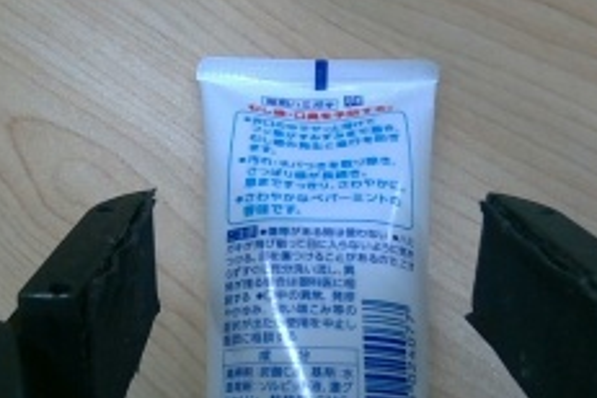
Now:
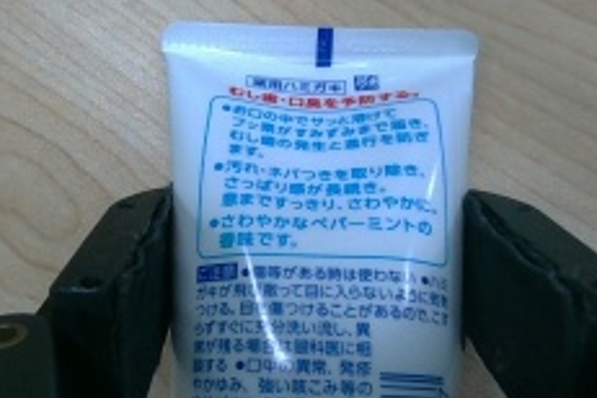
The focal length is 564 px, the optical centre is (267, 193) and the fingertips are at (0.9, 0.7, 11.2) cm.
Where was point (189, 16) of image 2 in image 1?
[217, 54]
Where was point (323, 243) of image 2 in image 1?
[319, 211]
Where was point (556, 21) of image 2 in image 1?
[502, 54]
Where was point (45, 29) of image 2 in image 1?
[104, 65]
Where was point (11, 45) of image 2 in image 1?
[78, 77]
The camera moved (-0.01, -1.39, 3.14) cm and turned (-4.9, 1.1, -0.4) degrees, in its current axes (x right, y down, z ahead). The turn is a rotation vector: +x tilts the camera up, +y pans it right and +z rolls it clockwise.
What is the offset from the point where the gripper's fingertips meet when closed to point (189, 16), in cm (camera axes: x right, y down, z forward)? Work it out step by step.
Same point in image 1: (217, 54)
Lens distortion: small, but there's too little parallax to triangulate reliably
Estimated depth ≈ 12.1 cm
Right of the camera = (x − centre x) × depth ÷ focal length = (189 − 267) × 12.1 ÷ 564 = -1.7 cm
Down from the camera = (y − centre y) × depth ÷ focal length = (16 − 193) × 12.1 ÷ 564 = -3.8 cm
Offset = (right, down, depth) − fingertips = (-1.7, -3.8, 12.1) − (0.9, 0.7, 11.2) = (-2.6, -4.5, 0.9) cm
Between the fingers? no
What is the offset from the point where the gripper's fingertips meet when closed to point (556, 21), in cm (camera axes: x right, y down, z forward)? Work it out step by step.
Same point in image 1: (502, 54)
Lens distortion: small
Without the rotation = (502, 54) rotated by (4.9, -1.1, 0.4) degrees = (496, 5)
Shift in x = 496 − 556 = -60 px
Pixels from centre = 496 − 267 = 229 px
Depth = (focal length × move right − pixels from centre × move ahead) ÷ shift = (564 × (-0.01) − 229 × 3.14) ÷ (-60) = (-5.64 − 719.06) ÷ (-60) = -724.7 ÷ (-60) = 12.1 cm
Right of the camera = (x − centre x) × depth ÷ focal length = (556 − 267) × 12.1 ÷ 564 = 6.2 cm
Down from the camera = (y − centre y) × depth ÷ focal length = (21 − 193) × 12.1 ÷ 564 = -3.7 cm
Offset = (right, down, depth) − fingertips = (6.2, -3.7, 12.1) − (0.9, 0.7, 11.2) = (5.3, -4.4, 0.9) cm
Between the fingers? no
